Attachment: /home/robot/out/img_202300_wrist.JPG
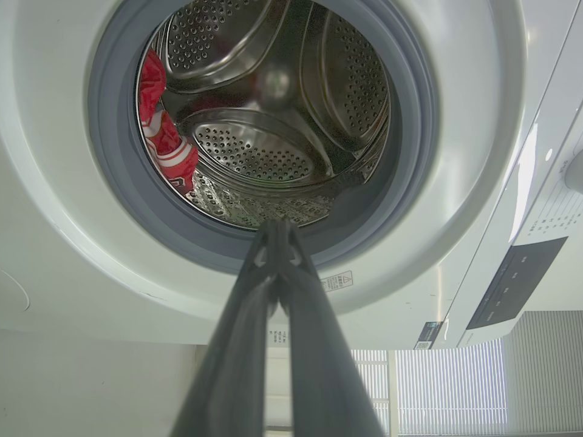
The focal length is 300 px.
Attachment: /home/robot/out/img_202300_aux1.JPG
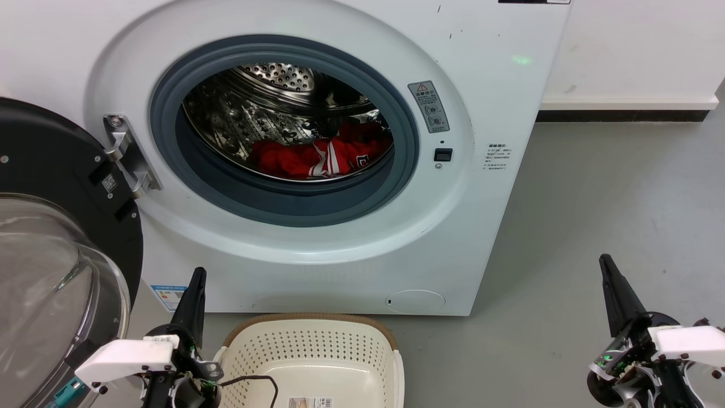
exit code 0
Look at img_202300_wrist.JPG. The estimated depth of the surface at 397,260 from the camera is 38.1 centimetres.
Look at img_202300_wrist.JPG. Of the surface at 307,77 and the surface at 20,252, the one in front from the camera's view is the surface at 20,252.
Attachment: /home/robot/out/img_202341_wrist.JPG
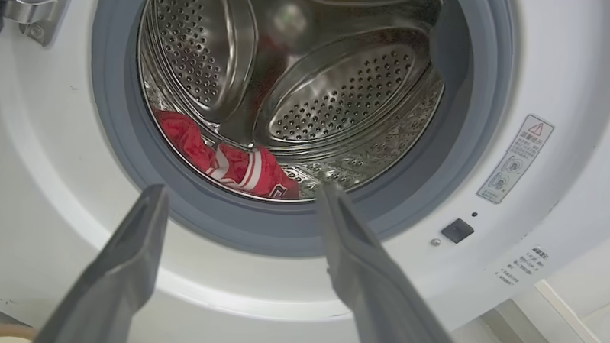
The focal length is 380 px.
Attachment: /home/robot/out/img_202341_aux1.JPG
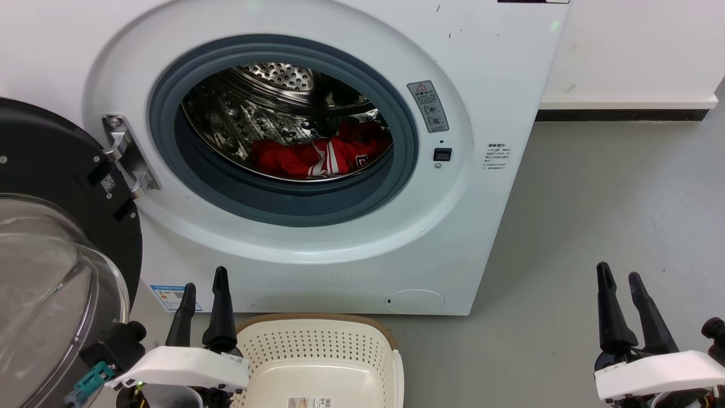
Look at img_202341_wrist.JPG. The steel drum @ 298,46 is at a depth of 67.4 centimetres.
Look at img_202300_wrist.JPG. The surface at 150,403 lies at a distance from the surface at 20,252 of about 96.2 centimetres.
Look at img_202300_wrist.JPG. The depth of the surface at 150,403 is 107.6 centimetres.
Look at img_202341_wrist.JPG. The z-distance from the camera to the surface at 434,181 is 36.4 centimetres.
